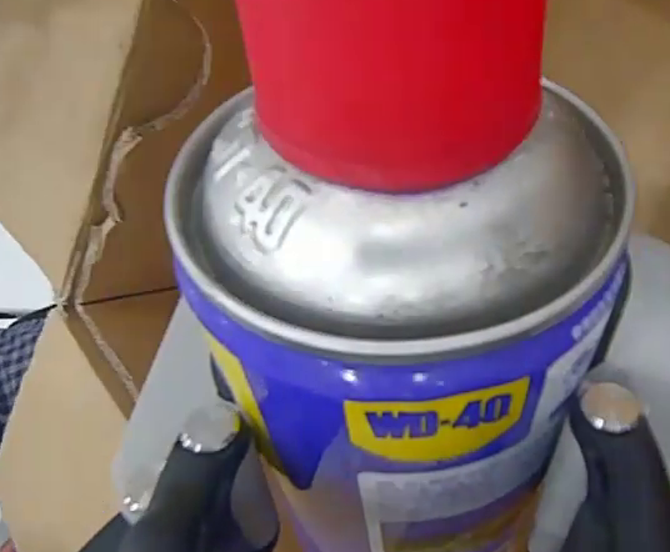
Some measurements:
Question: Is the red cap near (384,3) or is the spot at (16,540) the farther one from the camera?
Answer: the spot at (16,540)

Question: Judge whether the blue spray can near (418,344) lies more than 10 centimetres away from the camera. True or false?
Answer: false

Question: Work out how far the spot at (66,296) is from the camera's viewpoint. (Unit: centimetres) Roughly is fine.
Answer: 26 centimetres

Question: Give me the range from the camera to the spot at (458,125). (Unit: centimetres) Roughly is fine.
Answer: 6 centimetres

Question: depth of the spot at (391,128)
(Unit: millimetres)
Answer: 63 millimetres

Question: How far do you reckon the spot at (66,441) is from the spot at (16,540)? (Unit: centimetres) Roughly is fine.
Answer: 8 centimetres

